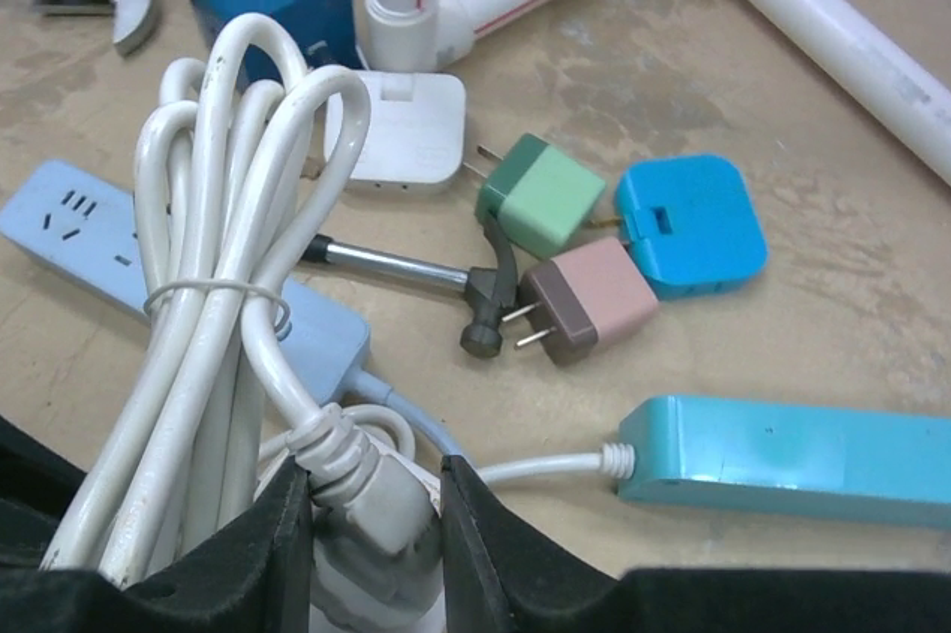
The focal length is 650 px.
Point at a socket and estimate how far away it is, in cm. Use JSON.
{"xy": [66, 217], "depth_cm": 28.3}
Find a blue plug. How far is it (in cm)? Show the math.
Pixel: (683, 205)
Opposite edges: (671, 159), (711, 292)
Apparent size = √((711 - 671)² + (292 - 159)²) = 139 px
True size ≈ 6.6 cm
Distance = focal length · true size / apparent size = 650 · 6.6 / 139 = 30.9 cm
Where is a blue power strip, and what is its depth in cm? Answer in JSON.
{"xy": [819, 463], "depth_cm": 21.9}
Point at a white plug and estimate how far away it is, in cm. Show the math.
Pixel: (415, 142)
Opposite edges: (404, 192), (411, 74)
Apparent size = √((411 - 404)² + (192 - 74)²) = 118 px
True size ≈ 5.6 cm
Distance = focal length · true size / apparent size = 650 · 5.6 / 118 = 30.8 cm
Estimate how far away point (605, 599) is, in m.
0.03
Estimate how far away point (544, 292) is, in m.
0.27
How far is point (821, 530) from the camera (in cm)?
25.9
